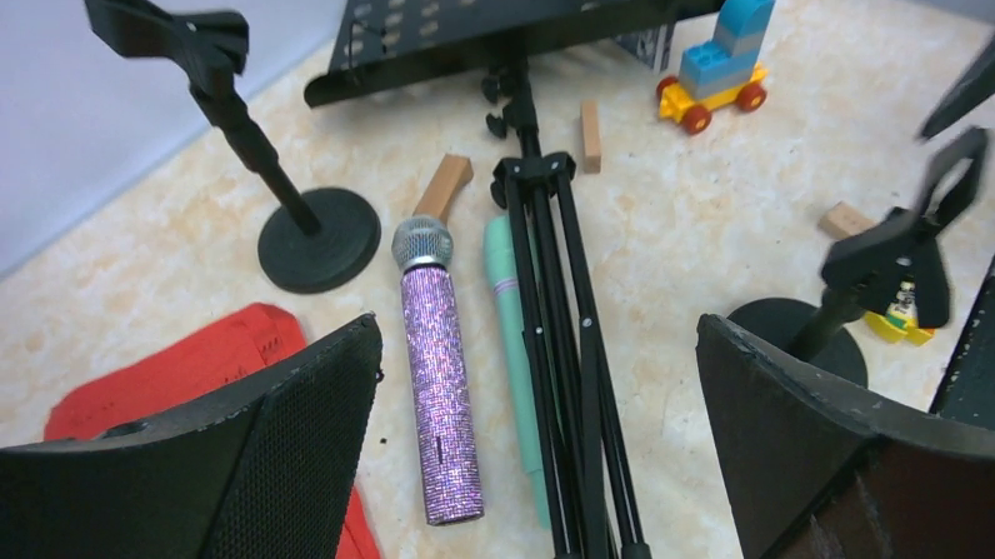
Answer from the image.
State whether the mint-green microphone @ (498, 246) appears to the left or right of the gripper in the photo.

left

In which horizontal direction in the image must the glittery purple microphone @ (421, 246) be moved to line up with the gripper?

right

